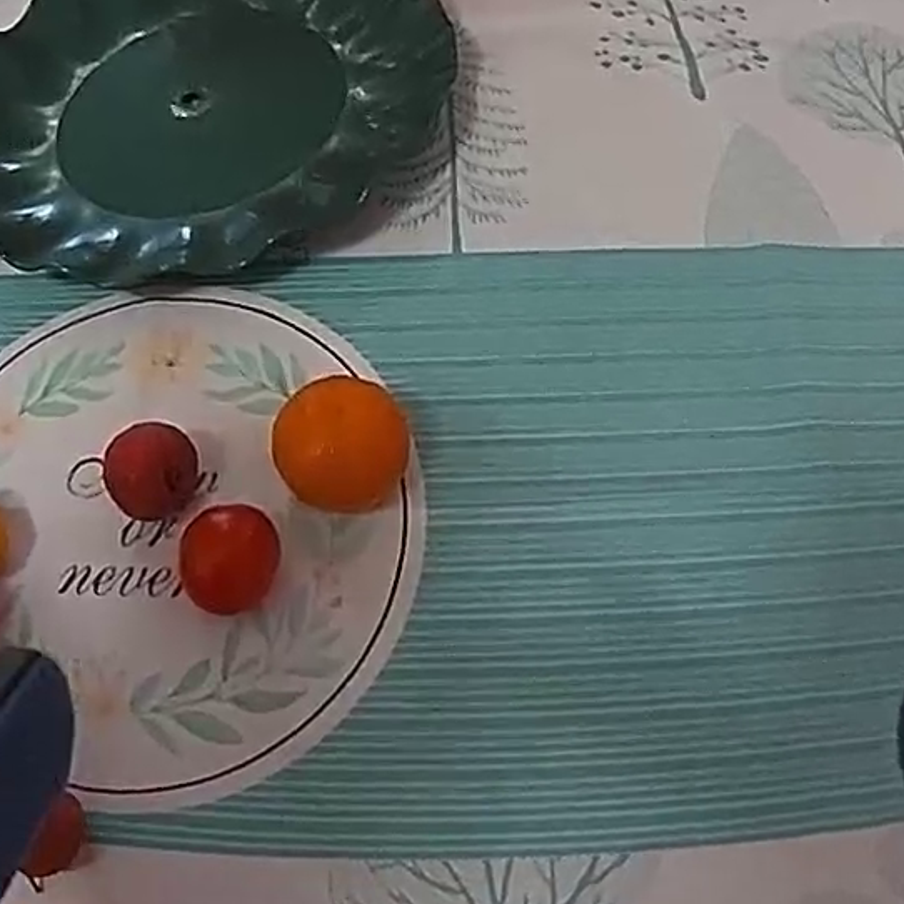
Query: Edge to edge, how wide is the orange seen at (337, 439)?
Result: 4.5 centimetres
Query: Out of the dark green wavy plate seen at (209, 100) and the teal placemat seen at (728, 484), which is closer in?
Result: The teal placemat
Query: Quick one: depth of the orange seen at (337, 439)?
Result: 32.5 centimetres
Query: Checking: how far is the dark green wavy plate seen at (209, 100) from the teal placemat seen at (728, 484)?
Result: 28.8 centimetres
